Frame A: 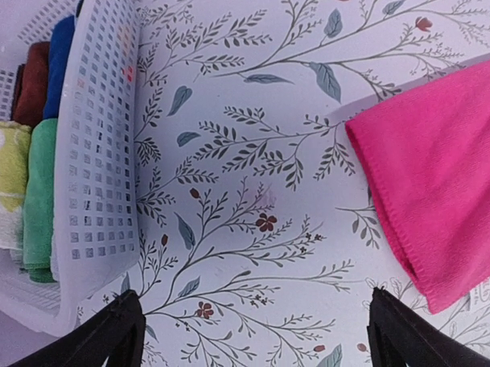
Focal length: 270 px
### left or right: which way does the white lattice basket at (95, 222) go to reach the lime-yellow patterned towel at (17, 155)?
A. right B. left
B

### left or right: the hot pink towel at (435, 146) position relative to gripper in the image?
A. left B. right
B

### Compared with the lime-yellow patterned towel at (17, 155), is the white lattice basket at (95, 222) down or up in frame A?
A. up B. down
B

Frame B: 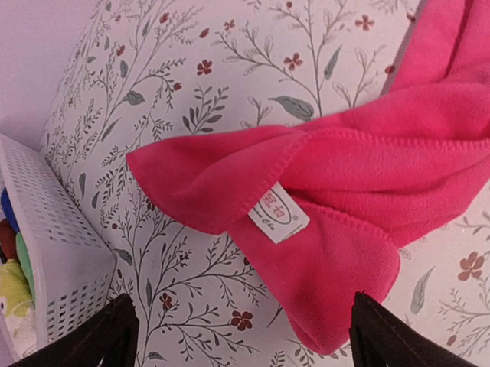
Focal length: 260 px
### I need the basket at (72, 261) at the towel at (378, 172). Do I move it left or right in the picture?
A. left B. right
B

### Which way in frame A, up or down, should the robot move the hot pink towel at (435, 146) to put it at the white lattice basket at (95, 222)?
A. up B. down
B

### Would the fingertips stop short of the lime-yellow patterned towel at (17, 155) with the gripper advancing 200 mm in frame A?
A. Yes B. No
B

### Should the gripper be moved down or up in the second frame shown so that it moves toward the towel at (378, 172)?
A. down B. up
B

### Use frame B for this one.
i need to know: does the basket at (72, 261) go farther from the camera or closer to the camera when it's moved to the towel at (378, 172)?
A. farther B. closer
B

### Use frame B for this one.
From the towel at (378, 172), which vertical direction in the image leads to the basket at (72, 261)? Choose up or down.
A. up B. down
B

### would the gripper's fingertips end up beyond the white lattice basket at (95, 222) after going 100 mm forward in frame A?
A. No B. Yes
B

